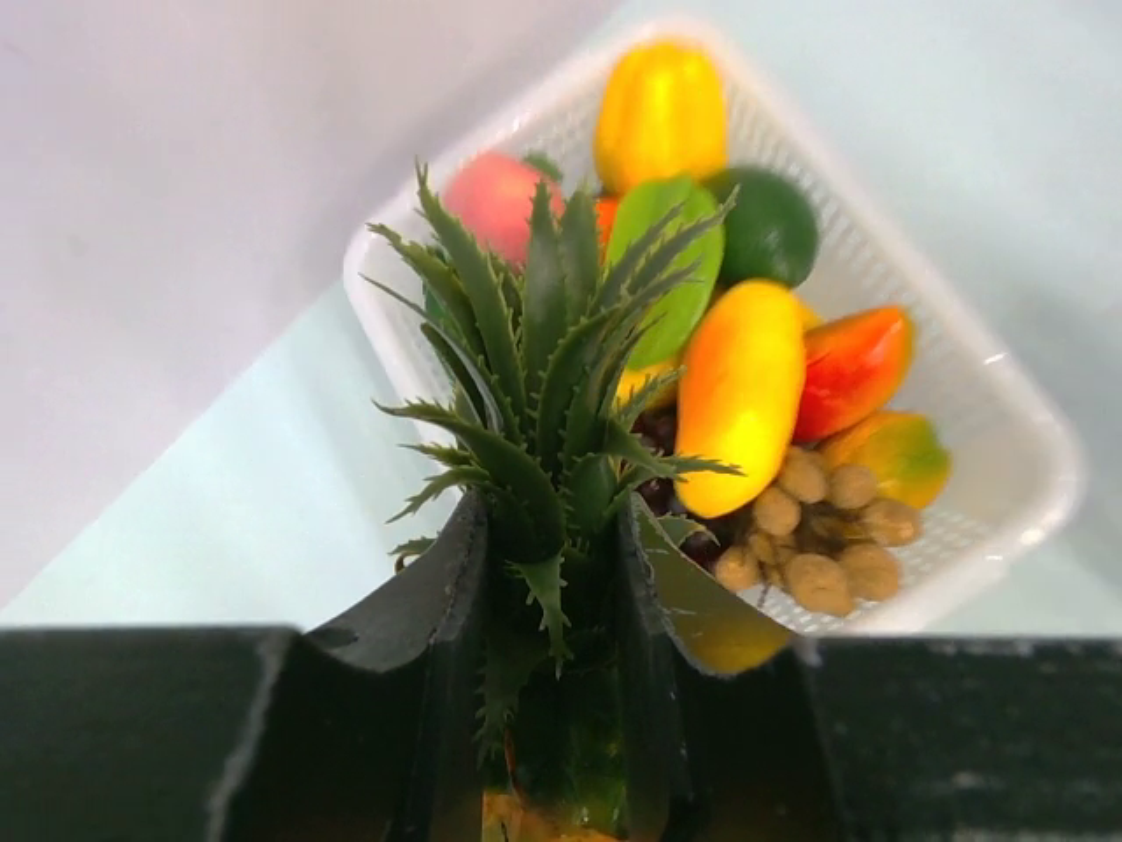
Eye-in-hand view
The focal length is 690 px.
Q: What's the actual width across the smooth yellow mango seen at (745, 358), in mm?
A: Around 55 mm
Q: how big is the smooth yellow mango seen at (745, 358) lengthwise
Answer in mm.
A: Around 116 mm
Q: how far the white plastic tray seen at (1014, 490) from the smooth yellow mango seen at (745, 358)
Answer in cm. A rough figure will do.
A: Around 14 cm
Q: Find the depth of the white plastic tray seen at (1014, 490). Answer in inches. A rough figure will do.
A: Around 13 in
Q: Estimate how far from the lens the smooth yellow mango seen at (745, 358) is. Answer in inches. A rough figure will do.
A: Around 13 in
